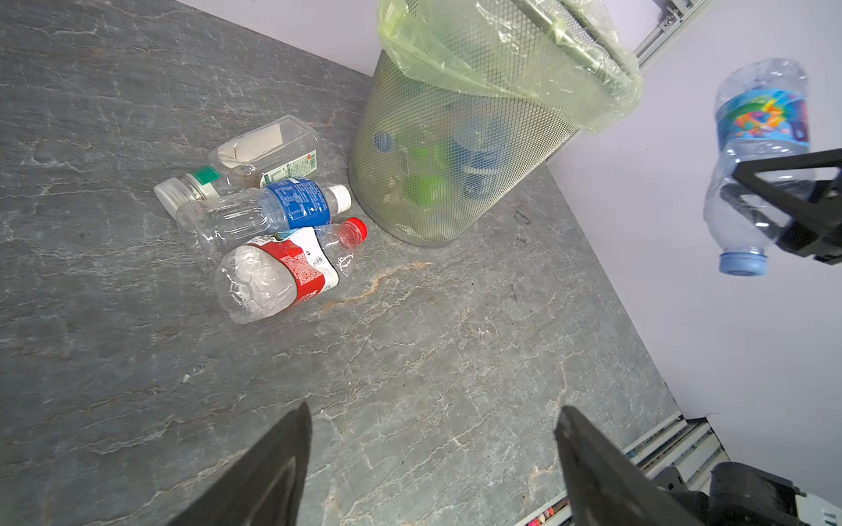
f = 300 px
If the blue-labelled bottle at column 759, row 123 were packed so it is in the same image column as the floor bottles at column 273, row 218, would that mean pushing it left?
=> yes
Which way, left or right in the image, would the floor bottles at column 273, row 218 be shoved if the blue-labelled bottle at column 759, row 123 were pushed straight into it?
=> left
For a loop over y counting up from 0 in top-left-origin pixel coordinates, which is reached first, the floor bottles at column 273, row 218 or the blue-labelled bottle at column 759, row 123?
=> the blue-labelled bottle
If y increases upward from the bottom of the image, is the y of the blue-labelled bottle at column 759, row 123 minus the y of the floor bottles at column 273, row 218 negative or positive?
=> positive
